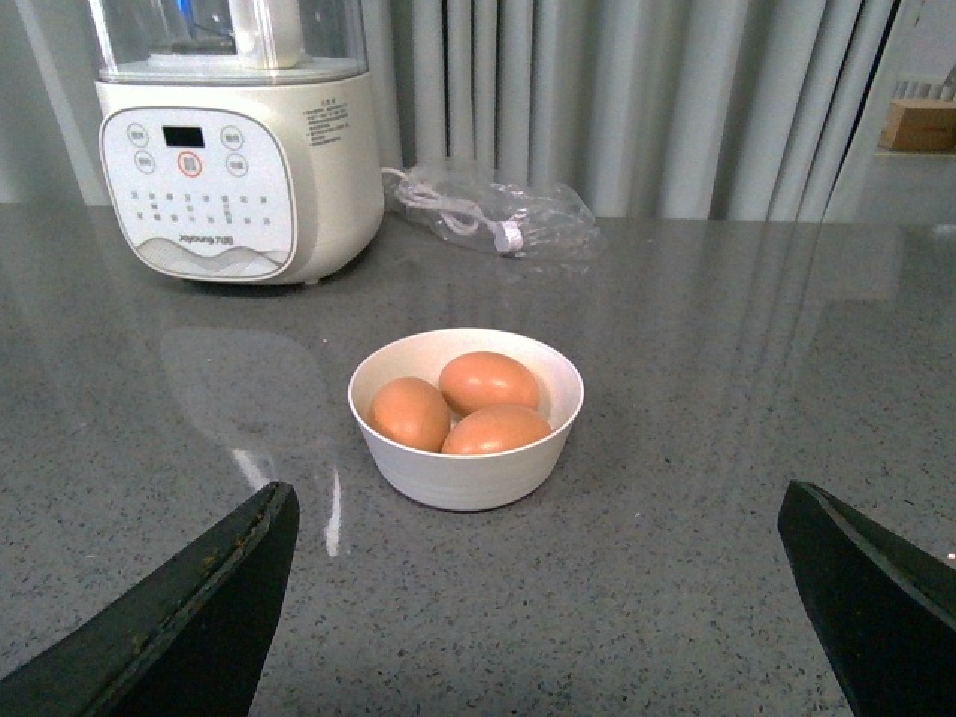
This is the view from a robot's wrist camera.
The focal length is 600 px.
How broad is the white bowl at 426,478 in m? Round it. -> 0.11
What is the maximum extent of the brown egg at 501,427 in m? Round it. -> 0.05
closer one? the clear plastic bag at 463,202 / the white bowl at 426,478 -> white bowl
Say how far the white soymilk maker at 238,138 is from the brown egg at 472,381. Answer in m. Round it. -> 0.26
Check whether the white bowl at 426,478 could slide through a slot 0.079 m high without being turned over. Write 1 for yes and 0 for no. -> 1
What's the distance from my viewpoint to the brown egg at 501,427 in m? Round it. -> 0.27
